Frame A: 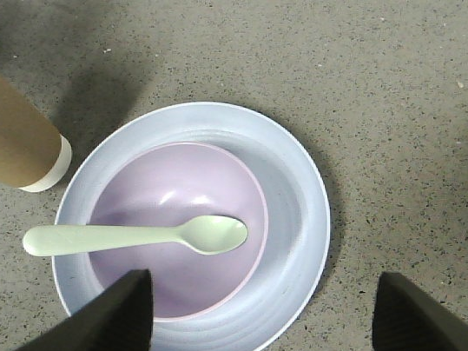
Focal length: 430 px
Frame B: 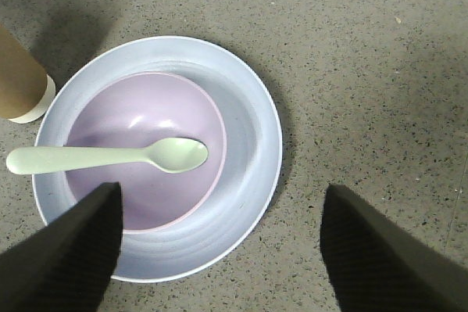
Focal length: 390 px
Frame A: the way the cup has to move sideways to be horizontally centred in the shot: right.
